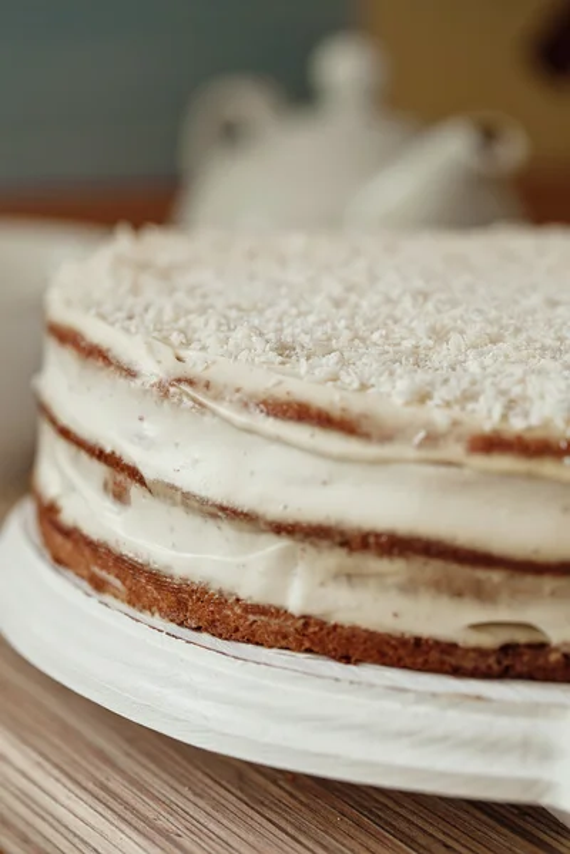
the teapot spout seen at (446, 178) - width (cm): 5.4
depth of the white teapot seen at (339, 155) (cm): 107.6
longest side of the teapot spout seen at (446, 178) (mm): 103
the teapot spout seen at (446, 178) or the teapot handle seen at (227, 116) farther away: teapot handle
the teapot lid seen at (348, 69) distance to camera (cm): 107.6
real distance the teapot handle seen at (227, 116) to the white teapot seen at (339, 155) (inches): 4.5
